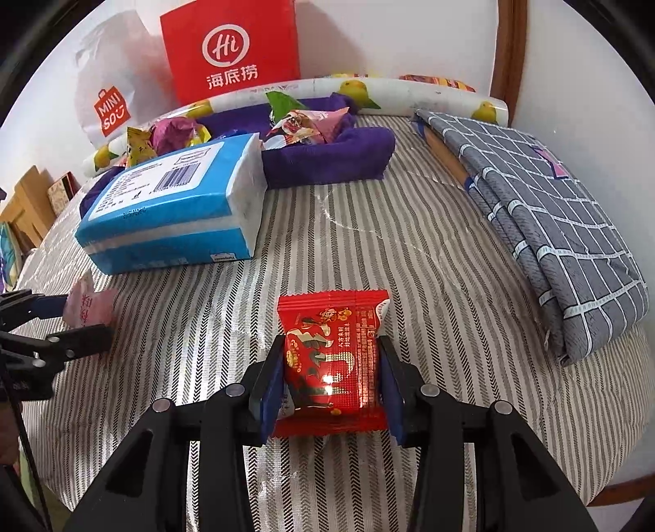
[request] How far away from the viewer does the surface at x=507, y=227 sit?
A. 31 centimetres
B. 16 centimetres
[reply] B
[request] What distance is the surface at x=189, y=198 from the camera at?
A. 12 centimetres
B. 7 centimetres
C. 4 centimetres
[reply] A
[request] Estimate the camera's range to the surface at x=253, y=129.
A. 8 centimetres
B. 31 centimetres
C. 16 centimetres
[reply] B
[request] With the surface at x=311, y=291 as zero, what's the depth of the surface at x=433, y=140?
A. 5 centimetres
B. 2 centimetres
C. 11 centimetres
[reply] C
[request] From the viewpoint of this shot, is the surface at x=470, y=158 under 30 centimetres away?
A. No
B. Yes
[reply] B
